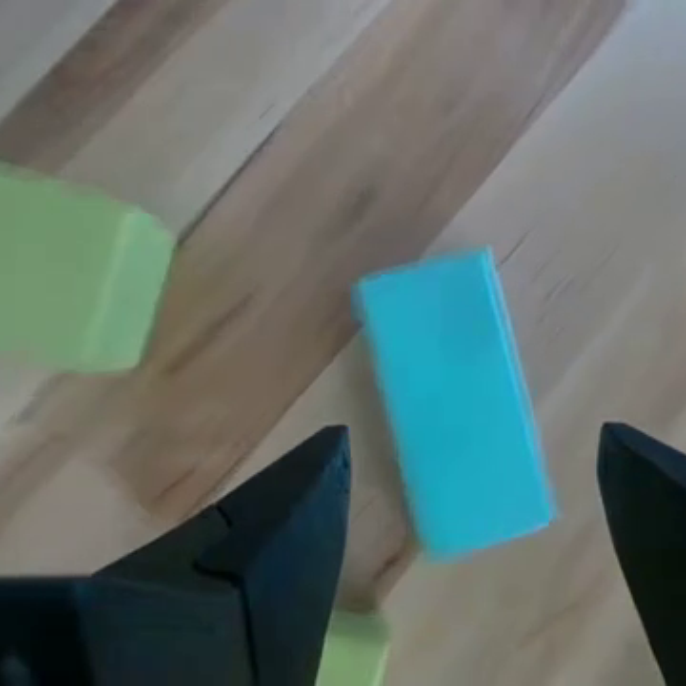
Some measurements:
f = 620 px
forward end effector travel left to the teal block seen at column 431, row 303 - 28 mm.
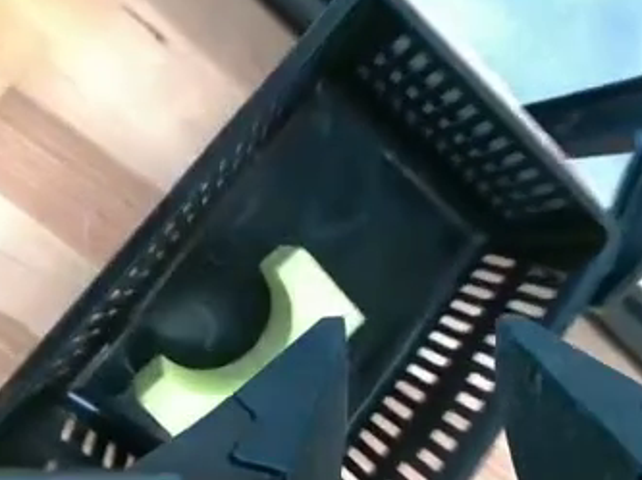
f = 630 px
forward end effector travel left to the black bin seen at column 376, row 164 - 115 mm.
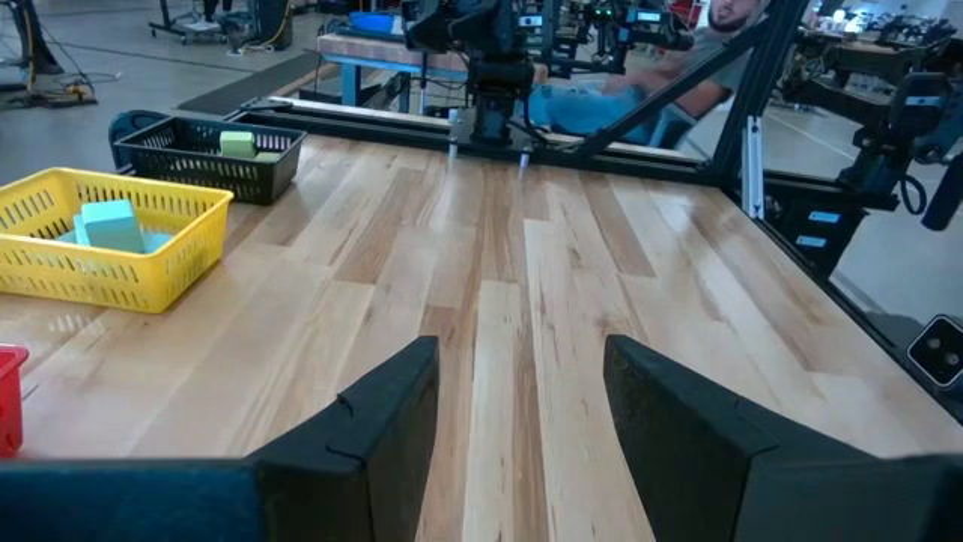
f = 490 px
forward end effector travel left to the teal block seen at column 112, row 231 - 229 mm.
